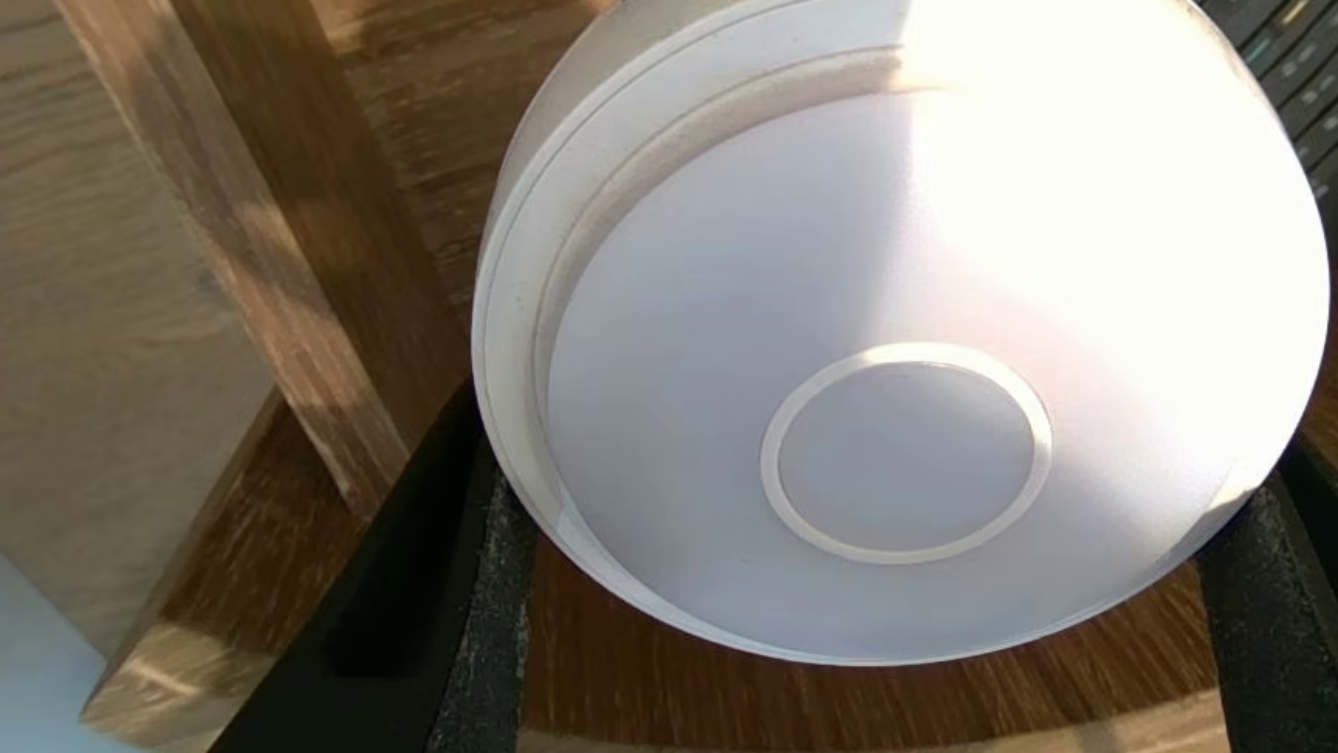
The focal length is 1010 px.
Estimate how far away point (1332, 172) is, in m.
0.22
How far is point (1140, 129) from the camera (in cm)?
7.6
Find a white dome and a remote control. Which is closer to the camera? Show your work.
White dome: pixel (909, 312), depth: about 8.3 cm
Remote control: pixel (1318, 48), depth: about 20.4 cm
Compare the depths: 8.3 < 20.4
Closer to the camera: white dome
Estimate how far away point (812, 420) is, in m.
0.09
